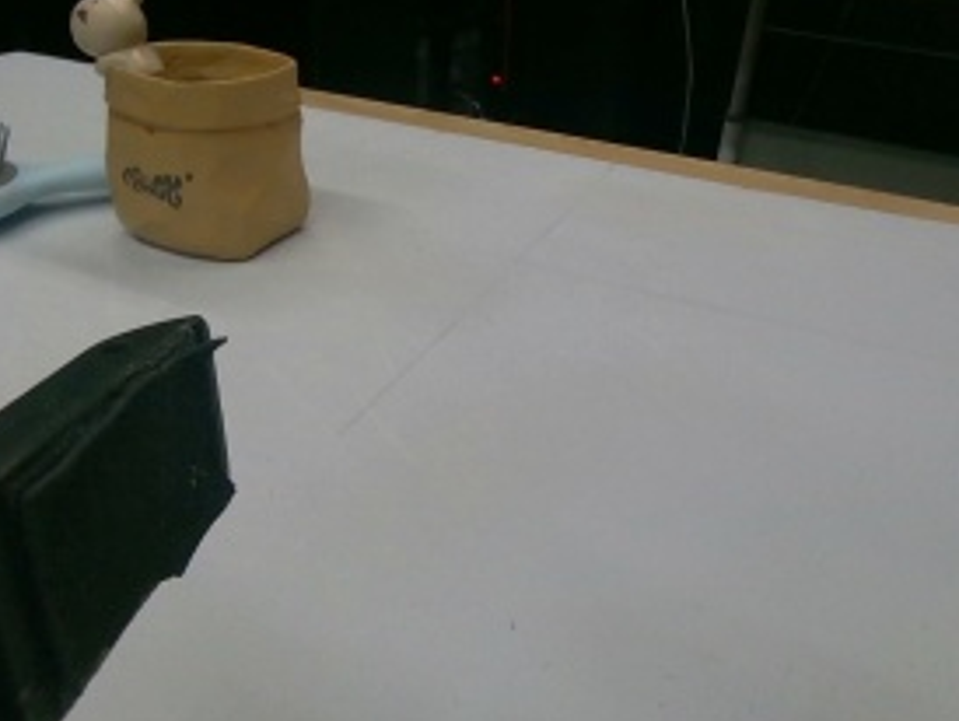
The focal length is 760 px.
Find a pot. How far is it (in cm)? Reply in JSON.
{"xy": [208, 148], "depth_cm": 29.6}
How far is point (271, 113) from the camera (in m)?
0.304
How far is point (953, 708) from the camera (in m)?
0.165
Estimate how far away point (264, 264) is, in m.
0.323
